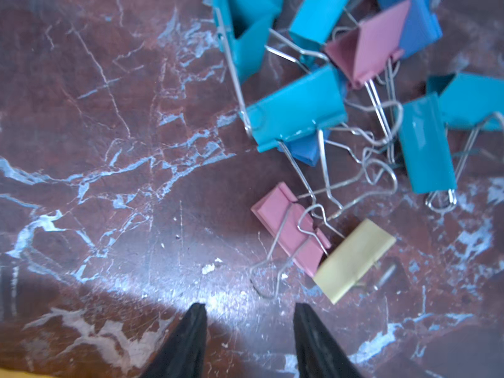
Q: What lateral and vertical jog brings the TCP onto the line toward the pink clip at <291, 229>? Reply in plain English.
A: Approximately 2.5 cm right and 0.9 cm up.
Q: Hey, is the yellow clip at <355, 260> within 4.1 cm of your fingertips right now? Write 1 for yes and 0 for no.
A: 0
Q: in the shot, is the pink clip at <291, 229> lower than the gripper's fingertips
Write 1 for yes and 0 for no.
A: 0.
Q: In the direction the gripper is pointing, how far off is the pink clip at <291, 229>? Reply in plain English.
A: It's 4.5 cm.
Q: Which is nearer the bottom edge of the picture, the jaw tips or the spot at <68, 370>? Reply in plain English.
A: The spot at <68, 370> is closer to the bottom edge than the jaw tips.
